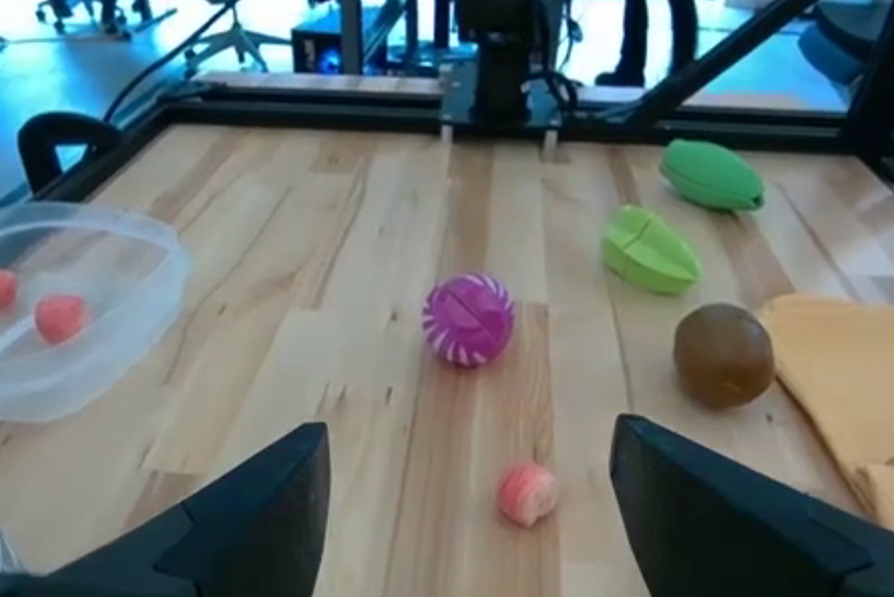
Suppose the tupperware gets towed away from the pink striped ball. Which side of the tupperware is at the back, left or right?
right
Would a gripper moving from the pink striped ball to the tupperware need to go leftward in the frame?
yes
